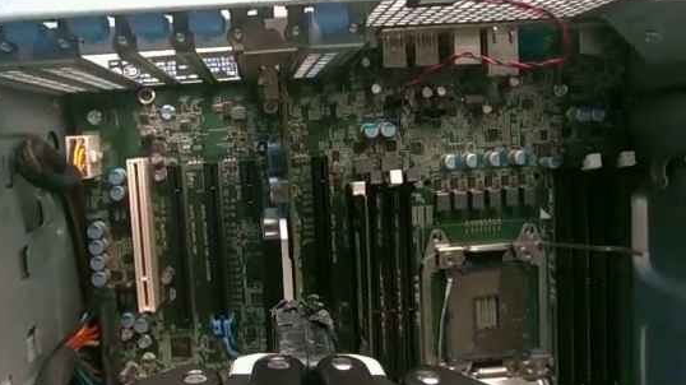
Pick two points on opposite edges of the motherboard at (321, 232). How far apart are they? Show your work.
Real size ≈ 30.5 cm
Edge pixels: (90, 240), (607, 224)
Size in pixels = √((607 − 90)² + (240 − 224)²) = 517 px
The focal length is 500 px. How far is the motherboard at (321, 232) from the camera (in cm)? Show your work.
Distance from the camera = focal length × real size ÷ size in pixels = 500 × 30.5 ÷ 517 = 29.5 cm
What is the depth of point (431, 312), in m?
0.297
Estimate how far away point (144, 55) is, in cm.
18.6
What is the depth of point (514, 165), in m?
0.294
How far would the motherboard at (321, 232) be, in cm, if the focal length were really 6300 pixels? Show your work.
Distance from the camera = focal length × real size ÷ size in pixels = 6300 × 30.5 ÷ 517 = 371.7 cm
